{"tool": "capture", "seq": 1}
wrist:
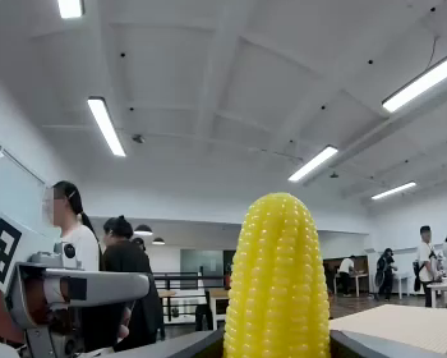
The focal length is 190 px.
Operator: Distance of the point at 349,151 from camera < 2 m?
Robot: No
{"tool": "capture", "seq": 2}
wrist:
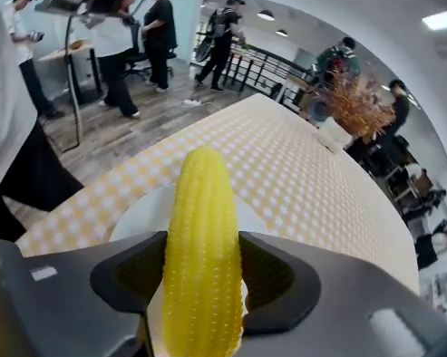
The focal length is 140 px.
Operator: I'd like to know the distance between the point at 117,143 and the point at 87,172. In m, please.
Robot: 0.38 m
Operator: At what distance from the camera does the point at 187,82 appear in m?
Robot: 2.12 m
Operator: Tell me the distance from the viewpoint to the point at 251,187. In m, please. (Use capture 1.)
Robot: 4.55 m
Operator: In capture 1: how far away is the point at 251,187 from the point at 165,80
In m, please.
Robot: 2.77 m
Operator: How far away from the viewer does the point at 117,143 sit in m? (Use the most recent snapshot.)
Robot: 1.03 m
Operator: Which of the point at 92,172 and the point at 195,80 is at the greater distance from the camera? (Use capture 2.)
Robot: The point at 195,80
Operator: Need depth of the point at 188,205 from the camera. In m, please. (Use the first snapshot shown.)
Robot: 4.12 m
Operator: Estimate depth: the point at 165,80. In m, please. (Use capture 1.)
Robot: 2.88 m
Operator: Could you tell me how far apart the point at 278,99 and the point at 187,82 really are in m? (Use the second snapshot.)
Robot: 1.67 m
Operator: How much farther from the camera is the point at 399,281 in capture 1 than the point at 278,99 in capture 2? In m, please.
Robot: 1.17 m
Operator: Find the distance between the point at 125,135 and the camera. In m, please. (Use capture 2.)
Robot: 1.11 m
